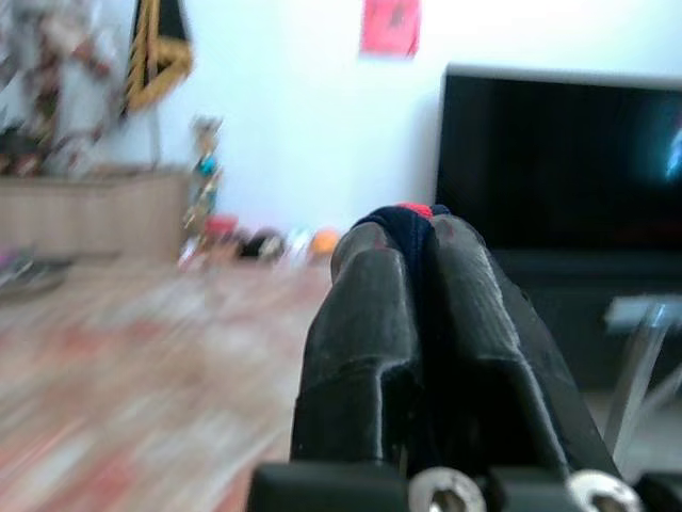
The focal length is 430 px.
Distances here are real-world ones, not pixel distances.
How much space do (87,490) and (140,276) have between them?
2.162 feet

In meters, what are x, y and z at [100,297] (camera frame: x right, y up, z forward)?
(-0.445, -0.087, 0.791)

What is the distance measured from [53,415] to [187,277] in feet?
1.744

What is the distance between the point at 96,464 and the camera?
1.117 ft

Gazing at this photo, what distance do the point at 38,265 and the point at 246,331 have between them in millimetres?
462

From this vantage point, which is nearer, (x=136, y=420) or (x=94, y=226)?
(x=136, y=420)

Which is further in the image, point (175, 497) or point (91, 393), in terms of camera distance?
point (91, 393)

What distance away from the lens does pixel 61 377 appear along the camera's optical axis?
18.96 inches

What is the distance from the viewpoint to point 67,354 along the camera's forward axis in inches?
21.30

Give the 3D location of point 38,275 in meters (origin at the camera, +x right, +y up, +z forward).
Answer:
(-0.550, -0.046, 0.775)

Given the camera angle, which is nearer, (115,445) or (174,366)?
(115,445)

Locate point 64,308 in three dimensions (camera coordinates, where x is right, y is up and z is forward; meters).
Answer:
(-0.480, -0.102, 0.740)

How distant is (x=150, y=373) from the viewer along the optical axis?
1.634 ft

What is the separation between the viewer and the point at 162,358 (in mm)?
540

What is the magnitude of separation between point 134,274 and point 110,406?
0.550 metres

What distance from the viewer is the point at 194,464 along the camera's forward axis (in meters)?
0.345

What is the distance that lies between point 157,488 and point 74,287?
0.647 meters

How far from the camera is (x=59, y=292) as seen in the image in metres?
0.801

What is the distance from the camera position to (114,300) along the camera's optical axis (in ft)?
2.547

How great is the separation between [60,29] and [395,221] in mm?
1424

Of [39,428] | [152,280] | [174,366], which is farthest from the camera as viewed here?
[152,280]

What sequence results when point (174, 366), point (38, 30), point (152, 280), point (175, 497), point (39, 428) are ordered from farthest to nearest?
point (38, 30), point (152, 280), point (174, 366), point (39, 428), point (175, 497)

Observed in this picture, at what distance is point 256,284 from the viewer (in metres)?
0.911
